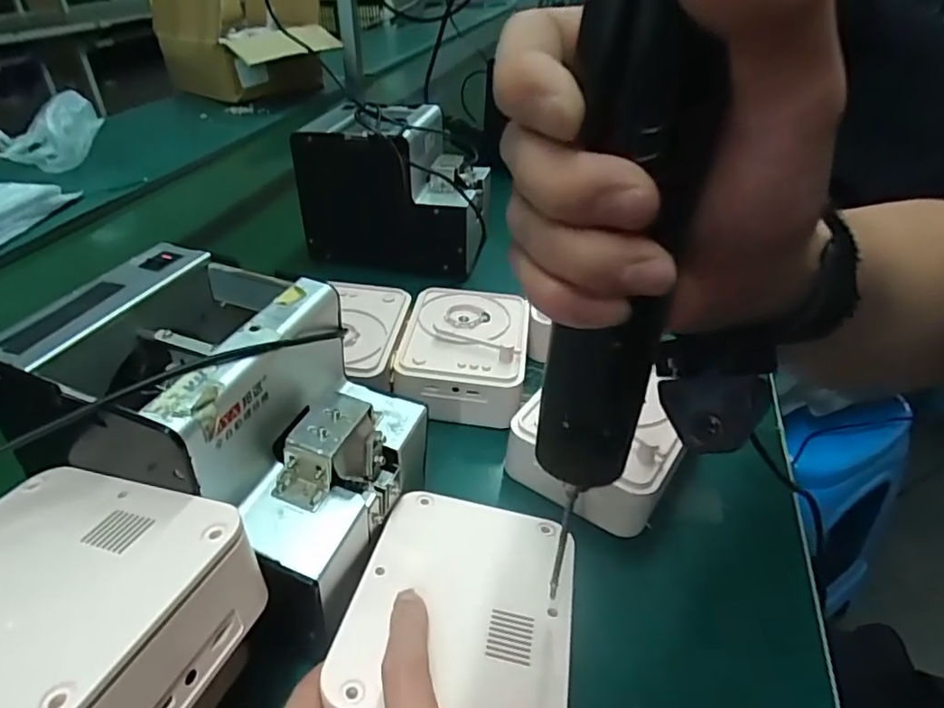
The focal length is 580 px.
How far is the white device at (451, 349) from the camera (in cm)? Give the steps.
Opposite edges: (462, 289), (462, 424)
True size ≈ 11.1 cm
Apparent size = 424 − 289 = 135 px
Distance from the camera = focal length × true size / apparent size = 580 × 11.1 / 135 = 47.7 cm
